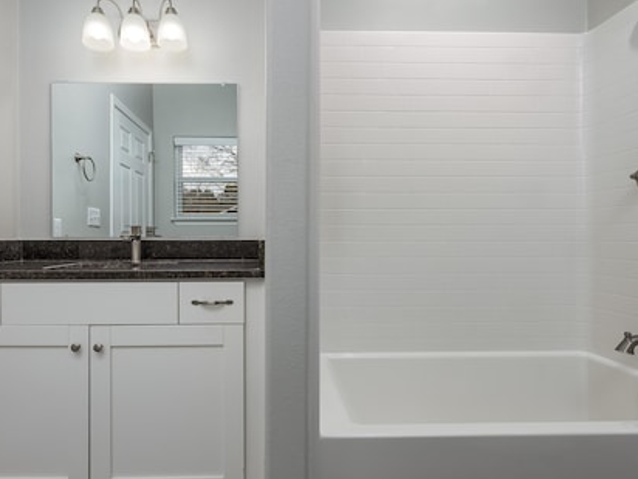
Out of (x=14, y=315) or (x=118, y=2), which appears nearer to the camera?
(x=14, y=315)

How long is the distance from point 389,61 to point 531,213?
90 cm

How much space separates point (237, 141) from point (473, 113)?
41.3 inches

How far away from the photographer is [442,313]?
2080 mm

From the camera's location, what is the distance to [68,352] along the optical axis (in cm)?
150

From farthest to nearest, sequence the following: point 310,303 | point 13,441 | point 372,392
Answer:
point 372,392 > point 13,441 > point 310,303

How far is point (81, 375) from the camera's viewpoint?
1500 mm

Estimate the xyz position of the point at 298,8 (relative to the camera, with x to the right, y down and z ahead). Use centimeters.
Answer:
(-6, -56, 116)

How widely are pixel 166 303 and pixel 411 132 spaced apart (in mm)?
1246

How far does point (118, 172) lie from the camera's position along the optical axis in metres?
2.12

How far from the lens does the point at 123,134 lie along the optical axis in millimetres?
2124

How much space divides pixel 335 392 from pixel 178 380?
0.53 m

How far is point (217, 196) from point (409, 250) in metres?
0.91

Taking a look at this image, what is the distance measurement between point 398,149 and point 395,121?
119 millimetres

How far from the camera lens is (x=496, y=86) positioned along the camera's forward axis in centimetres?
211

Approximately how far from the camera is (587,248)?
2.13 m

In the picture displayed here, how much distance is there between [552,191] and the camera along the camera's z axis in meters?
2.12

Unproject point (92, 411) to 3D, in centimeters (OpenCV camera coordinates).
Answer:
(-77, 58, 150)

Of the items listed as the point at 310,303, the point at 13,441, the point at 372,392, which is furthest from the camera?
the point at 372,392

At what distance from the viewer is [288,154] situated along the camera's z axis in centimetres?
116

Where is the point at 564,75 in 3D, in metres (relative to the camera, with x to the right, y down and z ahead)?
(1.05, -0.71, 2.14)

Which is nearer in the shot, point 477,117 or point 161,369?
point 161,369
